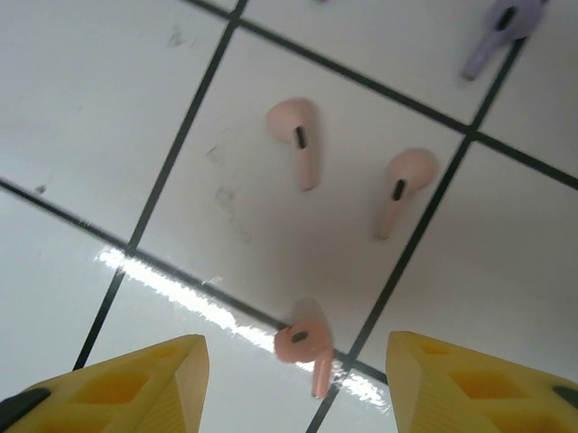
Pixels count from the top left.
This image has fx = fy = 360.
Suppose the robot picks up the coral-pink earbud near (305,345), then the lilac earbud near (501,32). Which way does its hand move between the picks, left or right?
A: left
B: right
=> B: right
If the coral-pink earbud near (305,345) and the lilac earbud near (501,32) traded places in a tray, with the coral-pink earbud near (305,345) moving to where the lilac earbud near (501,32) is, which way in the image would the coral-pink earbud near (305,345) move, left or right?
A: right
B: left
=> A: right
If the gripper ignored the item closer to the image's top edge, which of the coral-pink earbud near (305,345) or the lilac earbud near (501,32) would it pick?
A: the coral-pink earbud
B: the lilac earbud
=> A: the coral-pink earbud
